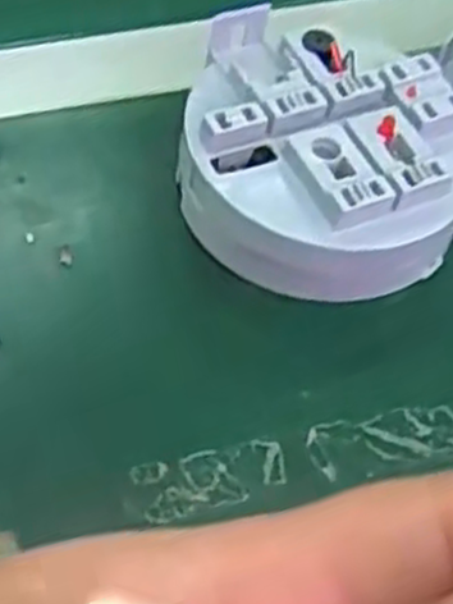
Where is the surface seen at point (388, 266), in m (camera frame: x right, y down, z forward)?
(0.056, -0.012, 0.359)

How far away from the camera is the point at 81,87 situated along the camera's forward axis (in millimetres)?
403

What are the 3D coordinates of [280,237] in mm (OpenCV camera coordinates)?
(17, -20, 331)

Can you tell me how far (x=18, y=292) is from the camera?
0.476 meters

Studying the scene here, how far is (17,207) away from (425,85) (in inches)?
7.02

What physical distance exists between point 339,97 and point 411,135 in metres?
0.029

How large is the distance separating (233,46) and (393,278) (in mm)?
104

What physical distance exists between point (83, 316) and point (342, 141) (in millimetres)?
197

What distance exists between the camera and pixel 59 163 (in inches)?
16.76

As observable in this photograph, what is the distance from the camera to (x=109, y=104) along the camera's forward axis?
407 mm

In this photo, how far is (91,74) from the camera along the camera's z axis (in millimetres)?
407

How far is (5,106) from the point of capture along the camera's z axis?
393mm

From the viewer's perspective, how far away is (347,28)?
18.78 inches

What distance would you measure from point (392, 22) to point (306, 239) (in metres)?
0.193

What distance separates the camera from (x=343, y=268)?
353mm

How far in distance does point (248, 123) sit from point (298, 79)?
0.030 m

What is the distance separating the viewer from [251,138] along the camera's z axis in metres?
0.352

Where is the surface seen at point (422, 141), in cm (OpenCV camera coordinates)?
(6.7, -5.4, 35.7)
